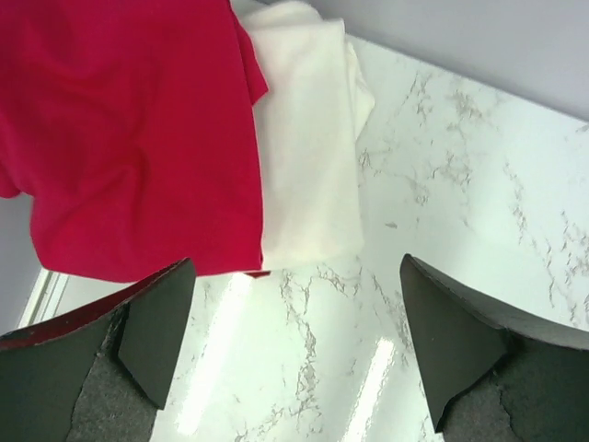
how far behind pixel [101, 79], depth-wise, is pixel [566, 150]? Measure in m. -> 0.137 m.
Looking at this photo, what's the depth of pixel [295, 163]? Measure in m. -> 0.296 m.
camera to pixel [106, 195] distance pls
Measure in m. -> 0.253 m.
In terms of distance from the camera, by what margin does pixel [396, 234] exceed pixel [110, 50]? Measure in m. -> 0.137 m.
What depth does the camera see pixel [427, 172] at? Measure in m. -> 0.368 m.
How far is pixel [101, 79] located from pixel [110, 50]? Measure in m. -> 0.020 m.
